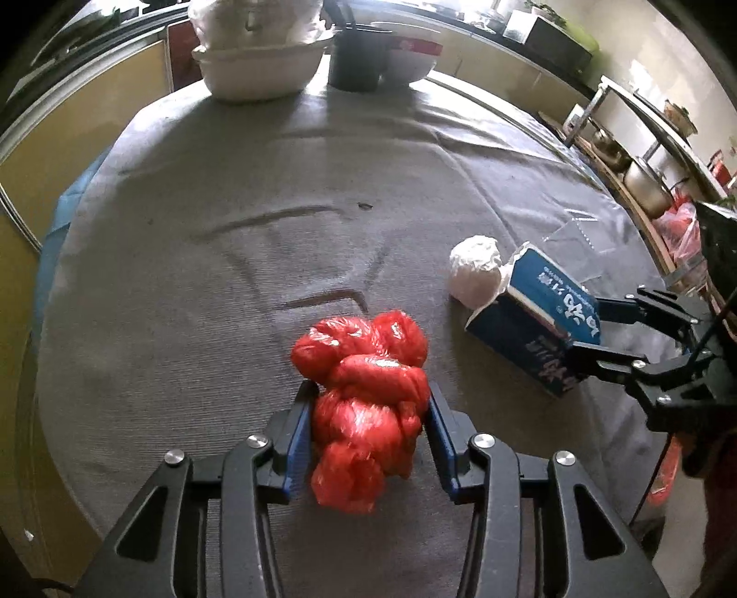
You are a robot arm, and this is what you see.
Of the point at (594,390) and the point at (223,106), the camera is closer to the point at (594,390).
The depth at the point at (543,222) is 24.4 centimetres.
Depth-wise, of the point at (273,422) and the point at (299,181), the nearer is the point at (273,422).
The distance between the lens and the point at (155,395) is 11.4 centimetres.
The point at (512,185) sits 26.2 centimetres from the camera.
